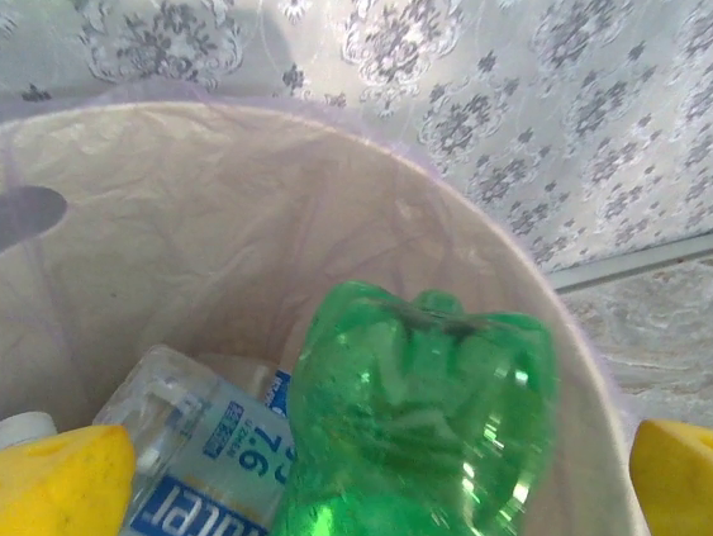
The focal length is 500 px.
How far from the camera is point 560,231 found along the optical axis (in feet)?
1.64

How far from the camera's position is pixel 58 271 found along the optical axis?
23.4cm

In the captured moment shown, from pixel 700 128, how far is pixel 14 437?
0.54 meters

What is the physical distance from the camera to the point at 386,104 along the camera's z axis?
11.33 inches

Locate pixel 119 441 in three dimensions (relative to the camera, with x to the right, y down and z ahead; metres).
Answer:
(-0.044, 0.032, 0.093)

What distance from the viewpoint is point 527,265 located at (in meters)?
0.17

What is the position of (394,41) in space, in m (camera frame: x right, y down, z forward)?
(0.020, -0.117, 0.254)

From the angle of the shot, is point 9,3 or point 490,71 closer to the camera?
point 9,3

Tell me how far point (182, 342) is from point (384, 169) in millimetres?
193

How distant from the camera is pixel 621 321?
532mm

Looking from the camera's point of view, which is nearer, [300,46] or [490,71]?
[300,46]

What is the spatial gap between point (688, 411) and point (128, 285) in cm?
51.8

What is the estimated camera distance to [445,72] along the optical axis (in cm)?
28.2

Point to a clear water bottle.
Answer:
(201, 473)

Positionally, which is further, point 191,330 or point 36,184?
point 191,330

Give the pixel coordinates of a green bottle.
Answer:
(404,441)

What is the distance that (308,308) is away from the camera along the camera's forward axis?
28.7 cm

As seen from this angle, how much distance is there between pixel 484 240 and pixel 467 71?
150mm

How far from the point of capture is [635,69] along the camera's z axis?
332 mm
